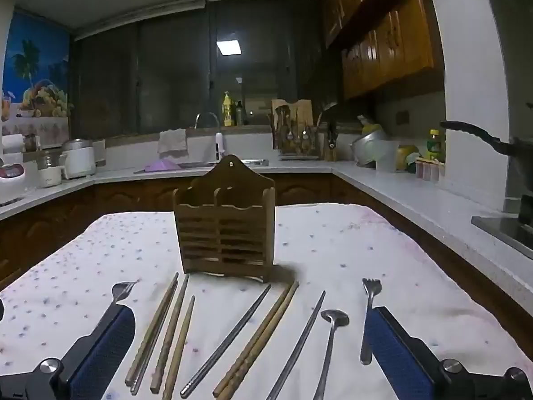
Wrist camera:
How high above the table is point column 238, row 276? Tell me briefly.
It's 0.0cm up.

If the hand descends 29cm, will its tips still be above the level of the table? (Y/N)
N

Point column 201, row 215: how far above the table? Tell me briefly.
It's 9.8cm up.

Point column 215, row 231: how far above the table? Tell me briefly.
It's 7.2cm up.

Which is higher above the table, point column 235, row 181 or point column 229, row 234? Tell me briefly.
It's point column 235, row 181.

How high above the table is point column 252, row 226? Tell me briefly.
Its height is 8.4cm.

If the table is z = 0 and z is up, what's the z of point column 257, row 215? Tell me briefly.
Its height is 10.1cm.

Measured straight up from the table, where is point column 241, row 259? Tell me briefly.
It's 2.9cm up.

